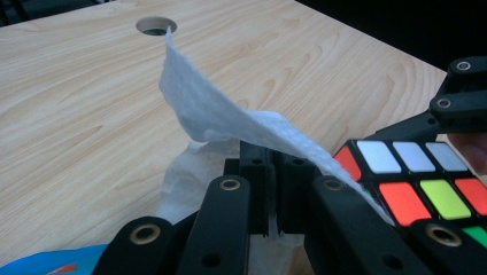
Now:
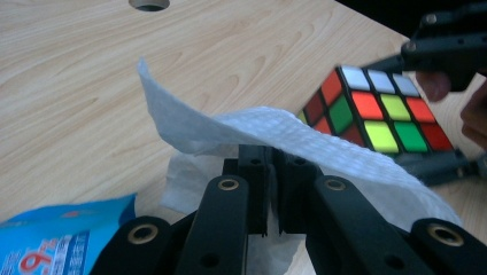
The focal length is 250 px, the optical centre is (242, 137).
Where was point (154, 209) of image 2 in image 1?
hidden
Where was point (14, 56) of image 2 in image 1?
[19, 83]
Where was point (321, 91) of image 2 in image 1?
moved
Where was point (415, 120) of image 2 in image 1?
moved
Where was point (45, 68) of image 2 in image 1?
[49, 94]
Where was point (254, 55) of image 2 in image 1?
[263, 78]
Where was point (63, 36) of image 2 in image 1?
[70, 61]
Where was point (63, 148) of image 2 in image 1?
[64, 181]
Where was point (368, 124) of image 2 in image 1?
moved
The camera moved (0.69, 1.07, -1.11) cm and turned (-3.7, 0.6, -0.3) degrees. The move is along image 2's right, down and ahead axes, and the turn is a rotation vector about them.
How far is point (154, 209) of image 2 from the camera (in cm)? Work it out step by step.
Same point in image 1: hidden, so can't triangulate
Depth ≈ 16.5 cm
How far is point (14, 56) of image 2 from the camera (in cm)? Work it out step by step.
Same point in image 1: (19, 83)
Lens distortion: small
Without the rotation = (19, 83) rotated by (3.7, -0.6, 0.3) degrees = (11, 64)
Shift in y = 64 - 56 = 8 px, too small to triangulate
Depth ≈ 22.4 cm
